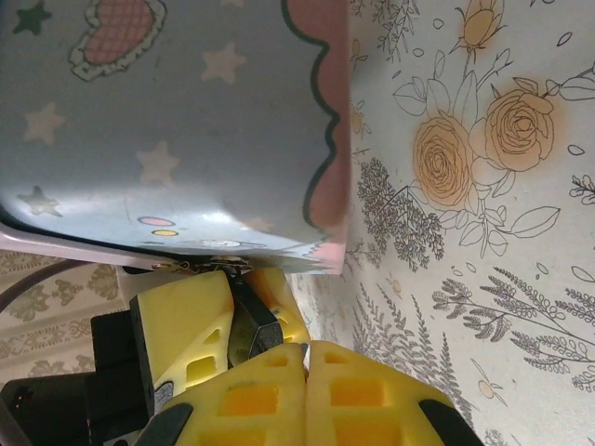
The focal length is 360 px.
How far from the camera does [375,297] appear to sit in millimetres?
256

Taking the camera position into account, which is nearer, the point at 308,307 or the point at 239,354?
the point at 239,354

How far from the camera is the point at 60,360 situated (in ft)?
2.103

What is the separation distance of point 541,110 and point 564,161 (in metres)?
0.017

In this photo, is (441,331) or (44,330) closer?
(441,331)

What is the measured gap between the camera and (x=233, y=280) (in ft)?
0.416

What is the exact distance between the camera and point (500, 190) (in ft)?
0.422

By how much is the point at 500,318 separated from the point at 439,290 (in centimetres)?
3.8

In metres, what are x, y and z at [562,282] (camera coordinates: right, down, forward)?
(0.083, 0.019, 0.113)

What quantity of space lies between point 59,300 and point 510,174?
73.6cm

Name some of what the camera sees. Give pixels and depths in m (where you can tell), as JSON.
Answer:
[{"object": "padlock", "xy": [256, 321], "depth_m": 0.111}, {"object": "light blue cartoon tin", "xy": [167, 121]}]

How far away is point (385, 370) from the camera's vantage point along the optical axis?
74 millimetres

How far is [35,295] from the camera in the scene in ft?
2.066

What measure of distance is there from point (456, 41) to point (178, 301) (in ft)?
0.445

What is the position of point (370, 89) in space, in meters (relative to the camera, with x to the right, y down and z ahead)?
(0.038, -0.073, 0.198)

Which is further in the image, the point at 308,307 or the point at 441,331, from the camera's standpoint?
the point at 308,307

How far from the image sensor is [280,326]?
11.2cm

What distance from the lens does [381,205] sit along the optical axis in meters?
0.217
